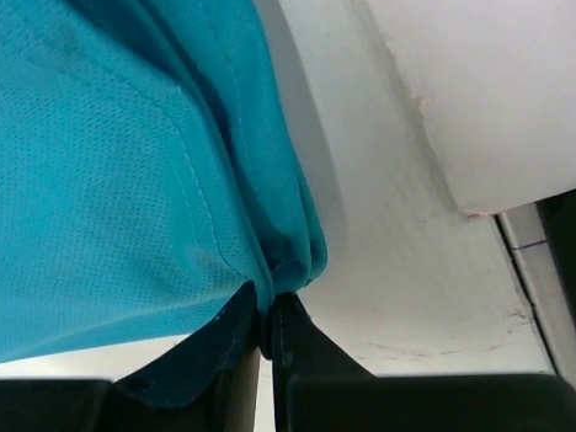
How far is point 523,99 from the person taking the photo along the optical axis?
102 mm

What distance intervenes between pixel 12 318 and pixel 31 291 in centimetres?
2.5

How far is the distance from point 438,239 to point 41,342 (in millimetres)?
160

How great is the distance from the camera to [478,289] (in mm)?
147

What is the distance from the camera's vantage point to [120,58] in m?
0.104

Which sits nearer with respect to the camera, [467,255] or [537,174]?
[537,174]

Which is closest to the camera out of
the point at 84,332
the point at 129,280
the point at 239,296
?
the point at 239,296

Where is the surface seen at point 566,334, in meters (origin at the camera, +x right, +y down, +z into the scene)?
(0.092, 0.039, 0.156)

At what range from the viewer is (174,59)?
0.345ft

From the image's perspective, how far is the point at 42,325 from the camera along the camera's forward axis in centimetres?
17.8

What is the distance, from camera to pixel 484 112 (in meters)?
0.105

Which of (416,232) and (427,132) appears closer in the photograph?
(427,132)

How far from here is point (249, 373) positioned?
11.5 centimetres

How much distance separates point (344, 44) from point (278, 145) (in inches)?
1.05

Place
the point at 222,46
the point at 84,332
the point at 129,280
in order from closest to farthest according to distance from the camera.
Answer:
the point at 222,46 < the point at 129,280 < the point at 84,332

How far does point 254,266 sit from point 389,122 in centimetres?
5.5

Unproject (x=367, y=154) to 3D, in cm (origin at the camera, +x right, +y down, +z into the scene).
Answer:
(1.9, -1.5, 11.9)

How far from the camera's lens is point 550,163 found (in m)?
0.111

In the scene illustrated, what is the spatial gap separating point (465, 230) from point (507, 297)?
3.3cm

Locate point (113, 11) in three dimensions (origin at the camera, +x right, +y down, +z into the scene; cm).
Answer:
(-3.6, -4.2, 10.1)

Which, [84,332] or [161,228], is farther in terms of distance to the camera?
[84,332]

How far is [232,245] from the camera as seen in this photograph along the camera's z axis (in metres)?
0.133

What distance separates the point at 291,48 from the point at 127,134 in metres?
0.046
